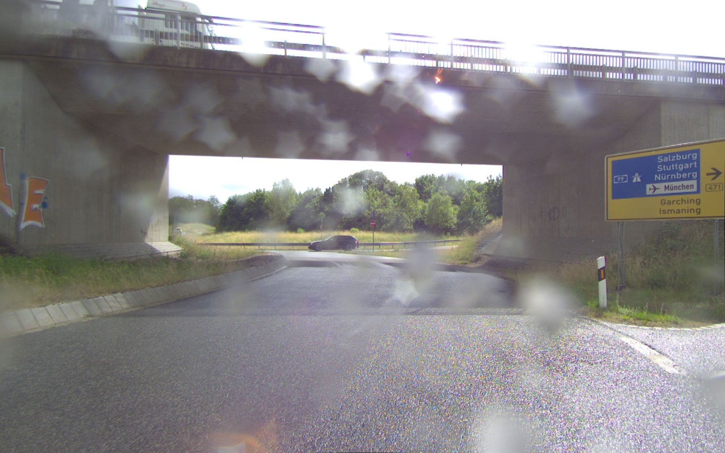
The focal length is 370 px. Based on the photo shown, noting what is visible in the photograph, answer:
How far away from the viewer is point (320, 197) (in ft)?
259

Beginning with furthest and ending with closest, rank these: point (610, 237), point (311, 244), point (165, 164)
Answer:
1. point (311, 244)
2. point (165, 164)
3. point (610, 237)

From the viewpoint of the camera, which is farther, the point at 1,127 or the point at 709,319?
the point at 1,127

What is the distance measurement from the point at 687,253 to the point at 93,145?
2005cm

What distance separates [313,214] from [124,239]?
56.6 m

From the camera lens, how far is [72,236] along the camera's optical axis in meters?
12.9

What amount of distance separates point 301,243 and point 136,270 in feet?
108

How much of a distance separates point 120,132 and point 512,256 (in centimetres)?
1960

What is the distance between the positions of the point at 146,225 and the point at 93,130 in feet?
19.4

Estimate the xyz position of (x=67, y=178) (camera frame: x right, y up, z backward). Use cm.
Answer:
(-1011, 166, -1259)

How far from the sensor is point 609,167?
1035 centimetres

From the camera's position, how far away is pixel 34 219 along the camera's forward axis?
1110cm

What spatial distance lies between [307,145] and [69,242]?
34.2ft

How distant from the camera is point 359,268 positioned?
14197 mm

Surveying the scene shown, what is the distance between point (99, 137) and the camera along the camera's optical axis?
47.9 ft

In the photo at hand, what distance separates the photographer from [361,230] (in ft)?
176

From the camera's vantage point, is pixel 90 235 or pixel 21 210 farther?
pixel 90 235

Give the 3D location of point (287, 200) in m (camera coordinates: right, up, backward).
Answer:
(-16.38, 5.79, -78.44)

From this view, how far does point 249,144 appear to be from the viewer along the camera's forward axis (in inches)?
712

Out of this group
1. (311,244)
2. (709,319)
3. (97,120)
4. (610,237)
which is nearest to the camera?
(709,319)

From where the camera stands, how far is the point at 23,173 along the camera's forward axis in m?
10.6

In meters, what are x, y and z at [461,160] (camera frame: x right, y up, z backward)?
(5.89, 4.03, -22.61)

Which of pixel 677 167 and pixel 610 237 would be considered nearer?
pixel 677 167
